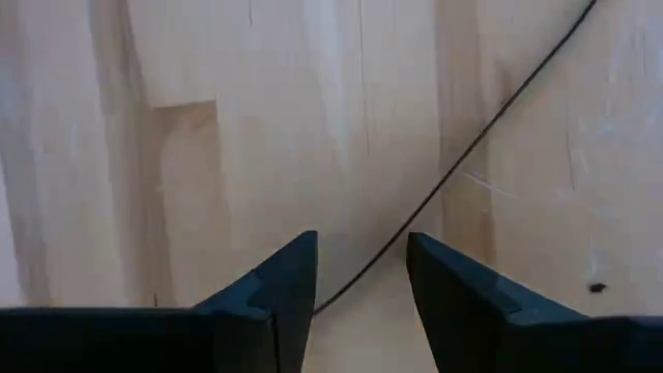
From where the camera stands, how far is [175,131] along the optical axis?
109 mm

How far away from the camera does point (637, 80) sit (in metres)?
0.092

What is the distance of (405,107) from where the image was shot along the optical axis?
0.328ft

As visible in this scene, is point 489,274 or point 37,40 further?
point 37,40

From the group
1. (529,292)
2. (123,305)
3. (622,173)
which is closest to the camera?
(529,292)

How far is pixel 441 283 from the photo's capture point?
0.079 metres

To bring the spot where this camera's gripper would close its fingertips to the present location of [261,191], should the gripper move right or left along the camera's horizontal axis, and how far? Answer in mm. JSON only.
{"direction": "left", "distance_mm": 33}

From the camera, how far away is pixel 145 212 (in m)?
0.112

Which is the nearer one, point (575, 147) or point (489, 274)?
point (489, 274)

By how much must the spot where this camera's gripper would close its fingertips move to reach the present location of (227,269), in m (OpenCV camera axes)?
(-0.045, 0.007, 0.001)

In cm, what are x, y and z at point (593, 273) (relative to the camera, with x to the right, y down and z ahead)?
(7.6, 2.4, 9.7)

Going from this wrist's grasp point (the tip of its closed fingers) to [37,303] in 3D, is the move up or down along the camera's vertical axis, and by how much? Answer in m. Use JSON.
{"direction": "down", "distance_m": 0.022}

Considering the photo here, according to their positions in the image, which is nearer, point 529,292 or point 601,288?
point 529,292

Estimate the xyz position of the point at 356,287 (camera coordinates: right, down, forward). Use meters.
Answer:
(0.007, 0.031, 0.106)

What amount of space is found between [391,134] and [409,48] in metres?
0.026

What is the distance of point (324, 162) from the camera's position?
10.4 centimetres

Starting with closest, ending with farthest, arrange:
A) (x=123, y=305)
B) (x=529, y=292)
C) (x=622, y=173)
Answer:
(x=529, y=292), (x=622, y=173), (x=123, y=305)

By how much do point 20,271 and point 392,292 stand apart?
0.434ft

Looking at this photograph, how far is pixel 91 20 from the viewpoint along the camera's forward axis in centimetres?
10.9

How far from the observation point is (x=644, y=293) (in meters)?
0.096

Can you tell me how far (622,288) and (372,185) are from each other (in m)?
0.079

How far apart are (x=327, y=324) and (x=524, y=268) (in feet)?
0.207

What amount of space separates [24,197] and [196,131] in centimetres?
6.9

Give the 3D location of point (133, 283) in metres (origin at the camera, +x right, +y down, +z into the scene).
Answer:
(-0.070, 0.032, 0.115)

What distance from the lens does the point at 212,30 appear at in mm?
105

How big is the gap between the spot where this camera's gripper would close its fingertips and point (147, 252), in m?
0.074

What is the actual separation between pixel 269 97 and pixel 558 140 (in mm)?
86
